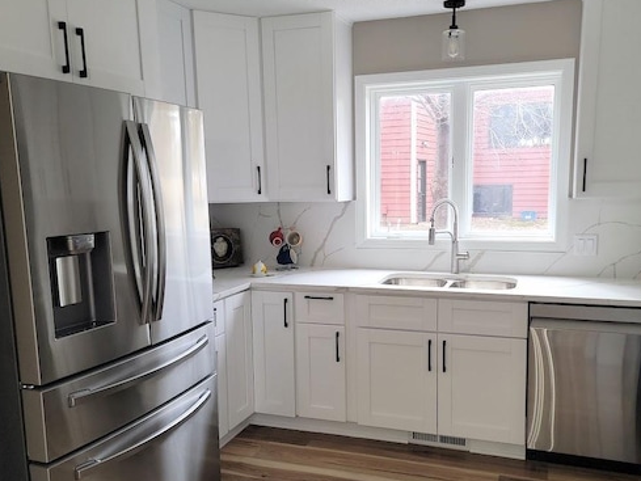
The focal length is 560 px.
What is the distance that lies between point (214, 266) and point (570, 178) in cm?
223

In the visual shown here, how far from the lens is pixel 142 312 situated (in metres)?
1.99

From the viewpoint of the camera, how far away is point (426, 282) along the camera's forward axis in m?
3.33

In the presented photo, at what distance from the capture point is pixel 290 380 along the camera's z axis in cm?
317

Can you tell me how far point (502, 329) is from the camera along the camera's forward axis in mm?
2741

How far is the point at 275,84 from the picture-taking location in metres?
3.33

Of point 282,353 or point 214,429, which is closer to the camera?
point 214,429

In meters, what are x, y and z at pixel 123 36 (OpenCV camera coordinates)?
(-0.77, -0.81, 2.27)

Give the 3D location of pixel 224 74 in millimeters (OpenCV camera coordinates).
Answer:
(-542, -945, 3243)

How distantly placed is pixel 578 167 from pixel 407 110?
1117mm

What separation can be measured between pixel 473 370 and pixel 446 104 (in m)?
1.61

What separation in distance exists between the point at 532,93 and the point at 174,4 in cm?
204

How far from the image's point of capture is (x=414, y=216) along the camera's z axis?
11.6 ft

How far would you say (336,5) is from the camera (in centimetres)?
311

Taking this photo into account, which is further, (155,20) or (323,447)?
(323,447)

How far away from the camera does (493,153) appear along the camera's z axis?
3320mm

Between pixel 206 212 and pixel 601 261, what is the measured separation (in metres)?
2.20

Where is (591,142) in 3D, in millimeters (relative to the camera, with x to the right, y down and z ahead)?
(1376, -498, 2790)

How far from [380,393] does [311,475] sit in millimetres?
566

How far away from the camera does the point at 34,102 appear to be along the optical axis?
5.31ft

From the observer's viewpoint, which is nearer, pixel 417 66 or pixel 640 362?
pixel 640 362
